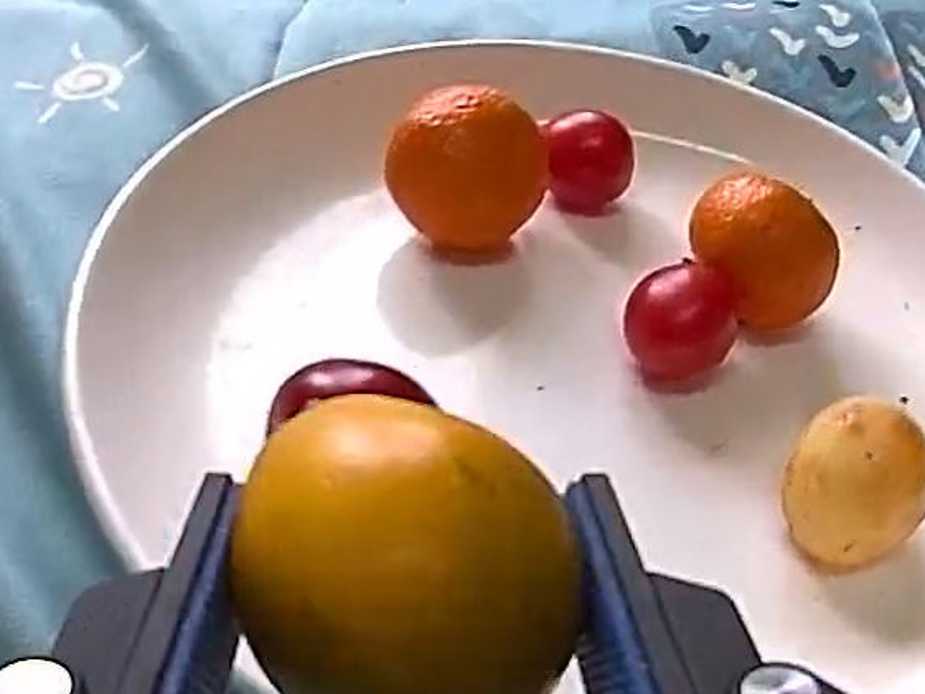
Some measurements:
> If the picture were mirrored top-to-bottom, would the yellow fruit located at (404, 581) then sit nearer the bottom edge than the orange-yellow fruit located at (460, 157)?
no
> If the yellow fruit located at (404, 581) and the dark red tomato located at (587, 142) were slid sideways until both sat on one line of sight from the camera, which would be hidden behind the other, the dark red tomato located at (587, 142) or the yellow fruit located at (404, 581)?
the dark red tomato
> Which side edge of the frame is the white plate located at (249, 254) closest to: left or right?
left
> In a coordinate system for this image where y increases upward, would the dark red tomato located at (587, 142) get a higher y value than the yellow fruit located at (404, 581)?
yes
